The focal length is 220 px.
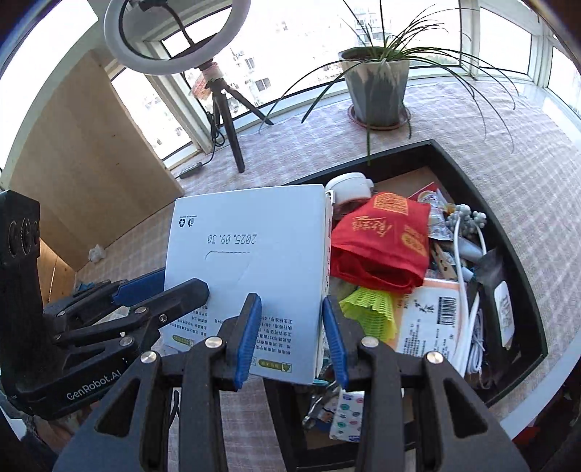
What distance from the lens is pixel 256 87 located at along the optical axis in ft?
1.471

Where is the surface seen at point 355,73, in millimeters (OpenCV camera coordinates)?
(108, -282, 280)

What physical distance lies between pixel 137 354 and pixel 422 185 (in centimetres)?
37.7

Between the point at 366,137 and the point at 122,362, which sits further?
the point at 366,137

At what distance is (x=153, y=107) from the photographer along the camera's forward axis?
1.302 ft

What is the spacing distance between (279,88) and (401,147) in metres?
0.360

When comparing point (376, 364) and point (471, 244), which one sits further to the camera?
point (471, 244)

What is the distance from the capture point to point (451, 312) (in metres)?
0.169

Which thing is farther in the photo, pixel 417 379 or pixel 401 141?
pixel 401 141

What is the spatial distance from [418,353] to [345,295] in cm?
10.2

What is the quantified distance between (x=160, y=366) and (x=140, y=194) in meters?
0.477

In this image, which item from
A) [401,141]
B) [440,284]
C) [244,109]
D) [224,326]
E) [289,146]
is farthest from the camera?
[244,109]

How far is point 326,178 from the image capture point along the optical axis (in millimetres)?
298

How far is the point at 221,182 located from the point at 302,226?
35.1cm

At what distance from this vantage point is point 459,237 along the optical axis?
0.214 meters

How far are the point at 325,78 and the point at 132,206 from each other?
57.2 centimetres

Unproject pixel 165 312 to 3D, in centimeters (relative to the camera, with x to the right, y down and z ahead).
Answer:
(-7.0, 3.9, 10.7)

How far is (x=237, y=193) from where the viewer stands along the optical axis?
0.475 ft

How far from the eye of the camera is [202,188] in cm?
43.6

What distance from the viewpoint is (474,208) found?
0.222 meters

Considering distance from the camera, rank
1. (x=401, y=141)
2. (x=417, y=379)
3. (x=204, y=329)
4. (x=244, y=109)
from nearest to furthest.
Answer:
(x=417, y=379) → (x=204, y=329) → (x=401, y=141) → (x=244, y=109)

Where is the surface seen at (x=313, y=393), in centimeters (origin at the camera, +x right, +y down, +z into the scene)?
(2.3, 15.3, 19.0)

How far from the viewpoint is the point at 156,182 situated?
1.326 feet
